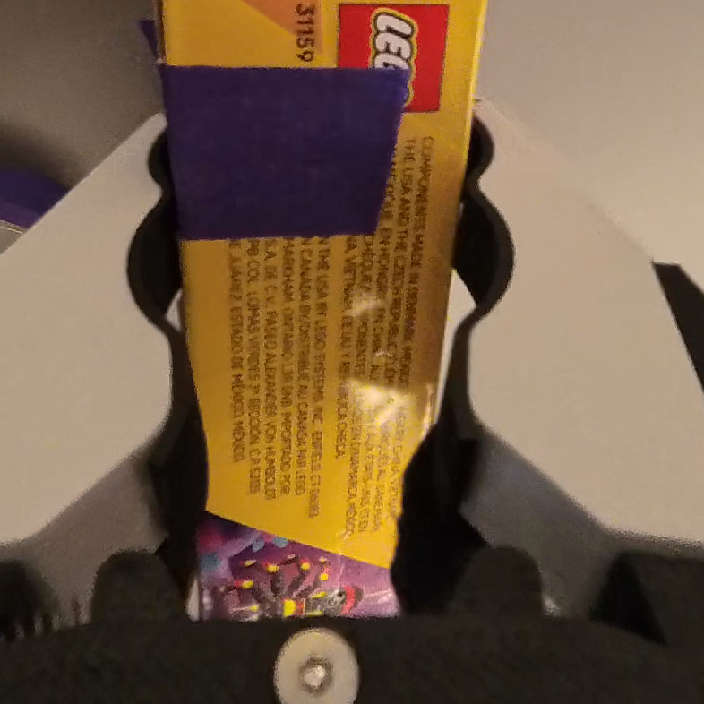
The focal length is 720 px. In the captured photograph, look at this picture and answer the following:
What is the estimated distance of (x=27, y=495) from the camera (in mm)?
70

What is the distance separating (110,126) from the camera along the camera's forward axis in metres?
0.243

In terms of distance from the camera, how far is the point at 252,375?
0.387ft

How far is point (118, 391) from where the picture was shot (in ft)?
0.258

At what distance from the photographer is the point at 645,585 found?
0.218ft

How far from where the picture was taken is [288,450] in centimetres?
12.6

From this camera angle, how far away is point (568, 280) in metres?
0.092

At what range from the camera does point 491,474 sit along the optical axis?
7.6 centimetres
